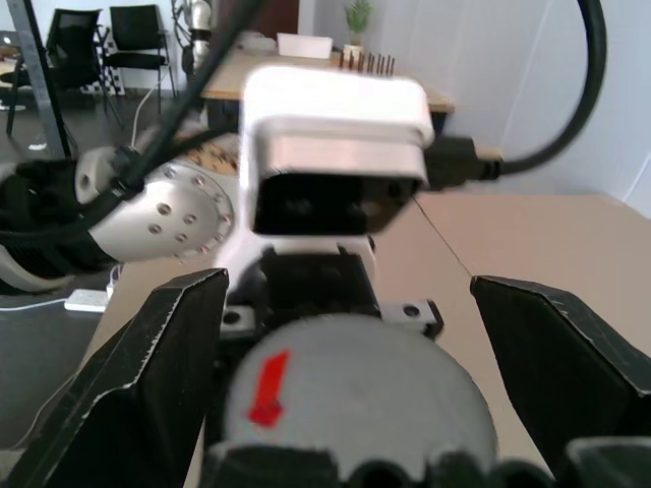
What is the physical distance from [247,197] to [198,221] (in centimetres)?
8.7

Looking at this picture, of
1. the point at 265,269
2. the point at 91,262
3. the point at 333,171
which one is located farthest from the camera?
the point at 91,262

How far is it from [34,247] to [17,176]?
0.035m

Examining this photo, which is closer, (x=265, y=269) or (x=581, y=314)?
(x=581, y=314)

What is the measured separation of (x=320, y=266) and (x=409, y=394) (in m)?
0.062

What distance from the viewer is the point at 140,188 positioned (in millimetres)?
145

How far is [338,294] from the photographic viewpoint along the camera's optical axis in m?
0.128

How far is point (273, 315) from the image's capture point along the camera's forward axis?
0.118 m

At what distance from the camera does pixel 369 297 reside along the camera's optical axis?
0.129 meters

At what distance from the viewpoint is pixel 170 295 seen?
2.95 inches

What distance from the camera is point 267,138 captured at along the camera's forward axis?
9.3 cm

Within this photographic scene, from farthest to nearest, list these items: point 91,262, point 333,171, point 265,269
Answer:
point 91,262 → point 265,269 → point 333,171

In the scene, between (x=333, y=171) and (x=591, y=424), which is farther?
(x=333, y=171)

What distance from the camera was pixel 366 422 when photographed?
7.3cm

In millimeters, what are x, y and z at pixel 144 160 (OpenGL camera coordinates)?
(-58, 27, -130)

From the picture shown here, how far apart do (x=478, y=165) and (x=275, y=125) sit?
65mm

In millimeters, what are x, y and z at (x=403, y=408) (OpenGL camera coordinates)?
(15, -31, -75)

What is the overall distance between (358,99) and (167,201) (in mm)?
121

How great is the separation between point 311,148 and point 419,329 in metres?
0.072

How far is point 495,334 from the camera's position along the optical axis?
9.4 cm

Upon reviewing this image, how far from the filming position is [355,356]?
8.4 centimetres

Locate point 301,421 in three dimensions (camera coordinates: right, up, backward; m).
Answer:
(-0.004, -0.032, -0.073)
